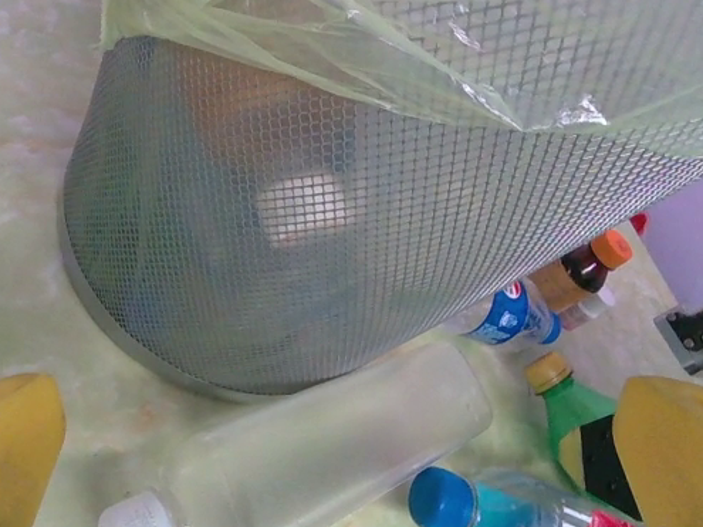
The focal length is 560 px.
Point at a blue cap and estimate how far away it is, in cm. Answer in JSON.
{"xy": [442, 497], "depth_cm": 27.9}
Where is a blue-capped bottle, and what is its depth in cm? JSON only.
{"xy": [511, 320], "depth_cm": 38.9}
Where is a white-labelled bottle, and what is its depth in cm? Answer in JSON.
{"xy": [289, 469], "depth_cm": 23.4}
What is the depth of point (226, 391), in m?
0.28
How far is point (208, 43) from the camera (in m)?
0.15
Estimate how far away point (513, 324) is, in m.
0.39
